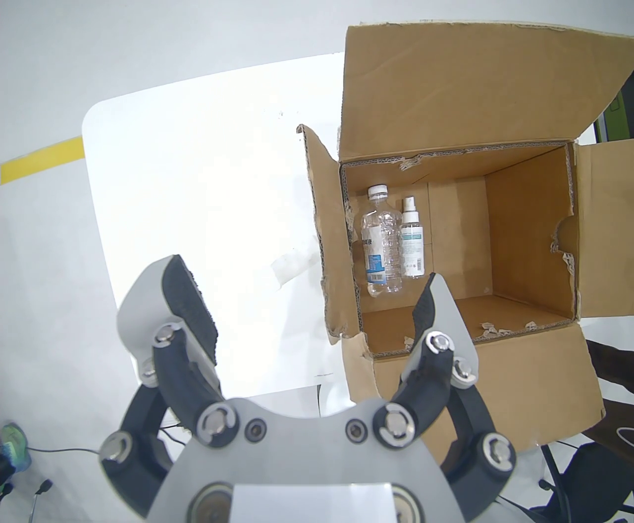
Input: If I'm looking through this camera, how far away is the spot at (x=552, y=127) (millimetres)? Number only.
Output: 247
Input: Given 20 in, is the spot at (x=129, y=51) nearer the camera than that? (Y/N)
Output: N
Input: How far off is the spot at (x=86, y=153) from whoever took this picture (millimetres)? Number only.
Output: 409
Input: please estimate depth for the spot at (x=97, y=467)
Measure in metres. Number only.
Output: 1.068
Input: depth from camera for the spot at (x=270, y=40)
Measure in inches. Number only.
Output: 37.5
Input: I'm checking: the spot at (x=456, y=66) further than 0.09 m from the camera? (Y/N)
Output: Y
